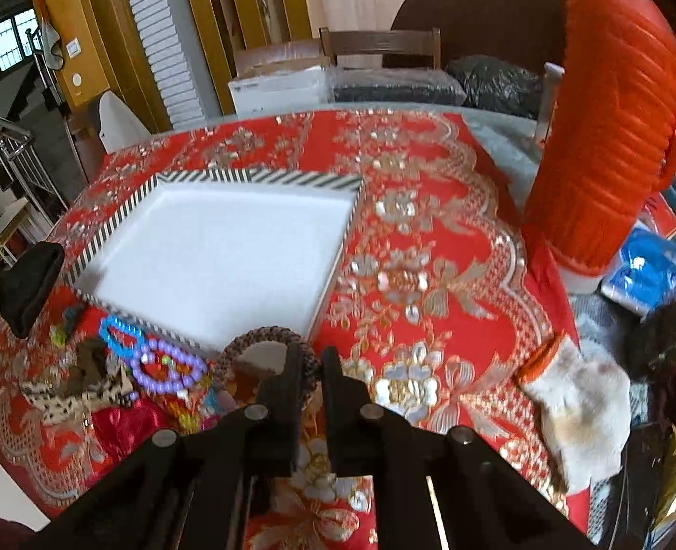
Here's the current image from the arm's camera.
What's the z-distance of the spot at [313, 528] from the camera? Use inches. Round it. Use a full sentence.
Seen from the camera, the spot at [313, 528] lies at a depth of 6in.

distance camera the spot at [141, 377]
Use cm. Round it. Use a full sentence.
Relative to the camera, the spot at [141, 377] sits at a depth of 20cm.

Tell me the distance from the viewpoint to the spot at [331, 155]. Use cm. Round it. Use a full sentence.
The estimated depth of the spot at [331, 155] from the camera is 43cm.

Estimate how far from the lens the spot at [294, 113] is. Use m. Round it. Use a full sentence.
The spot at [294, 113] has a depth from the camera of 0.56m.

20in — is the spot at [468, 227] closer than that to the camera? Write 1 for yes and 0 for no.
1

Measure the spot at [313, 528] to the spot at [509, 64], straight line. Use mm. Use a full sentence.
The estimated distance from the spot at [509, 64] to the spot at [313, 528] is 1035mm.

